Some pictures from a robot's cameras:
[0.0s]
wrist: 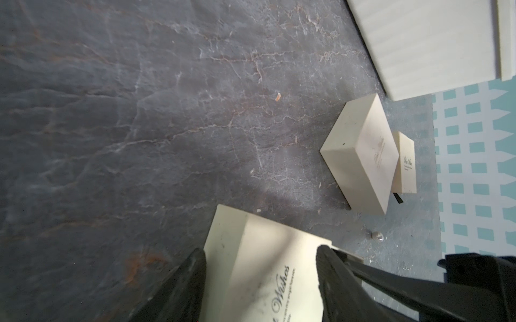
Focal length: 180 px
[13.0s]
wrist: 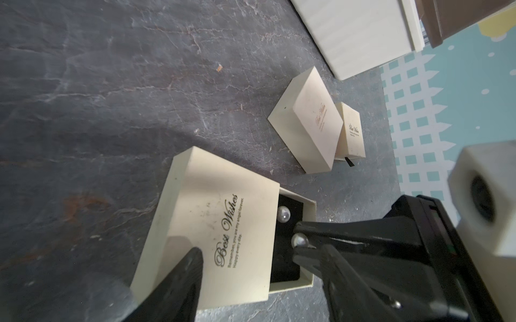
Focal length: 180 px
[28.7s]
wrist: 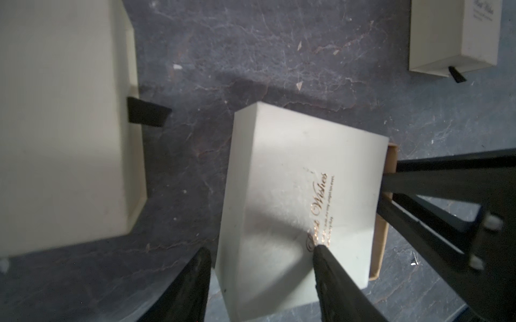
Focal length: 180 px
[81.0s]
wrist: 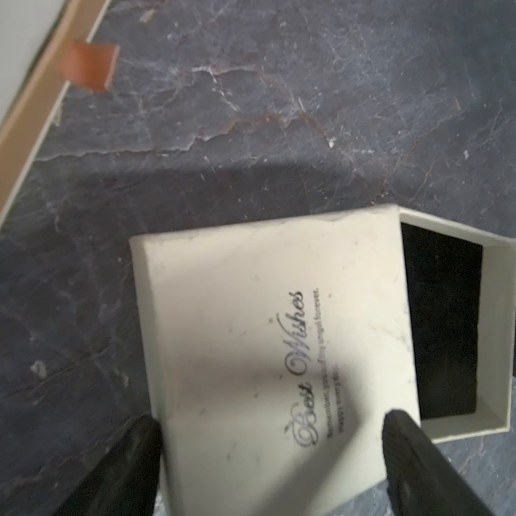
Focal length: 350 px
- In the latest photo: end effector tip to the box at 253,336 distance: 29 millimeters.
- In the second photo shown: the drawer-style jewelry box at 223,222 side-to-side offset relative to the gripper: Left 23 millimeters.
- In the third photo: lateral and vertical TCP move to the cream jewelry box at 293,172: Right 16 millimeters, up 42 millimeters.
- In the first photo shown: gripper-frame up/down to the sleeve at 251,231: Up 18 millimeters.
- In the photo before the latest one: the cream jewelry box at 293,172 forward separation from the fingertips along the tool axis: 13 millimeters.
